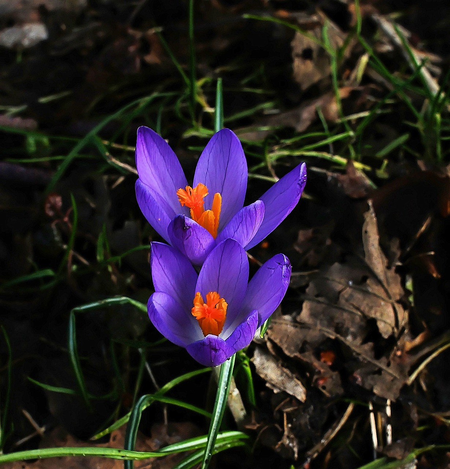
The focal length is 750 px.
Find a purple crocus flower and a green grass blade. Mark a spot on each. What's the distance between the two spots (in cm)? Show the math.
Purple crocus flower: pixel (207, 195), depth ≈ 24.1 cm
Green grass blade: pixel (151, 400), depth ≈ 23.5 cm
Gap in the image plane ≈ 6.7 cm
Depth gap = 24.1 - 23.5 = 0.6 cm
Straight-line distance = sqrt(gap in the image plane^2 + depth gap^2) = sqrt(6.7^2 + 0.6^2) = 6.7 cm
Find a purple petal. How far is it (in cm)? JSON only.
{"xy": [223, 173], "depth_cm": 23.6}
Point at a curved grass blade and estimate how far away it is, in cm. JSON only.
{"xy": [94, 133], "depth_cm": 29.5}
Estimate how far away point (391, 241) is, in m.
0.28
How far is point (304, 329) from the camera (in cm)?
25.9
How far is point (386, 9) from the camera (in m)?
0.37
